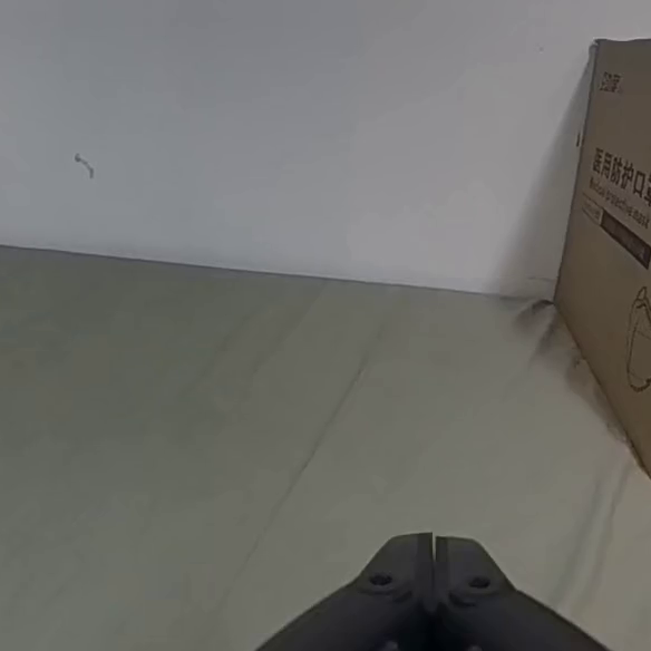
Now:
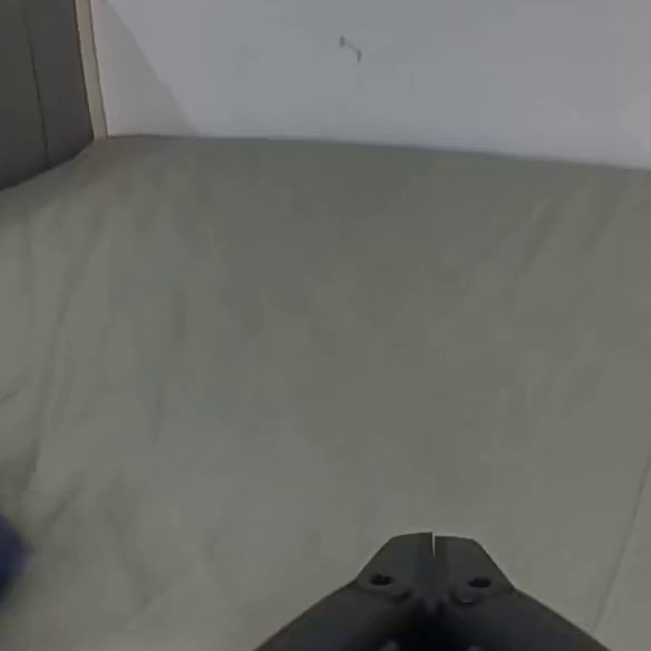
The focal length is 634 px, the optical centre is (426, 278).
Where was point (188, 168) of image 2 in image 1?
out of view
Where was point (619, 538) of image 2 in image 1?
[213, 611]
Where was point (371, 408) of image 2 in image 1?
[39, 504]
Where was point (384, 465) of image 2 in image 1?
[40, 550]
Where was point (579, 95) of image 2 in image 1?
[286, 212]
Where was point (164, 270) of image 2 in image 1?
out of view
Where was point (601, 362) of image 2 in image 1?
[236, 466]
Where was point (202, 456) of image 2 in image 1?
out of view
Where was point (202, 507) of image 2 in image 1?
out of view
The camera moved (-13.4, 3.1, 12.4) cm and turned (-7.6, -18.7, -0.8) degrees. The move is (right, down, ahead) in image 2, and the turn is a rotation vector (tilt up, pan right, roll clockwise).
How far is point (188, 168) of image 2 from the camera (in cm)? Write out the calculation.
Match in image 1: out of view, so can't triangulate
Depth ≈ 98.7 cm
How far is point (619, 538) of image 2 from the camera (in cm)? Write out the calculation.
Match in image 1: (213, 611)
Lens distortion: too large to triangulate
Depth ≈ 35.7 cm
